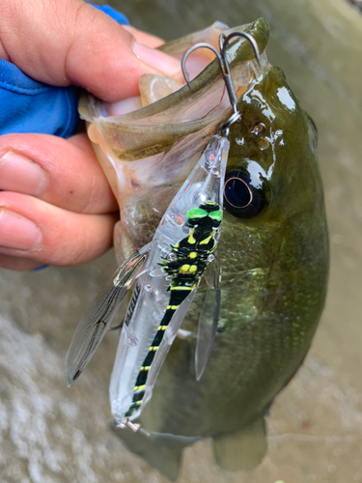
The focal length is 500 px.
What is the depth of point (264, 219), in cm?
12.8
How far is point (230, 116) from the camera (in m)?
0.113
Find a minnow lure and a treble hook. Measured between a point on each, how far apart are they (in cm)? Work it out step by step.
Minnow lure: pixel (158, 272), depth ≈ 12.0 cm
Treble hook: pixel (224, 69), depth ≈ 10.8 cm
Offset across the image ≈ 4.7 cm
Depth offset = 12.0 - 10.8 = 1.2 cm
Straight-line distance = √(offset across the image² + depth offset²) = √(4.7² + 1.2²) = 4.9 cm
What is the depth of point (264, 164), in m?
0.117
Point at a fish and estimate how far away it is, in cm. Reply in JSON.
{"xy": [246, 251], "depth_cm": 13.3}
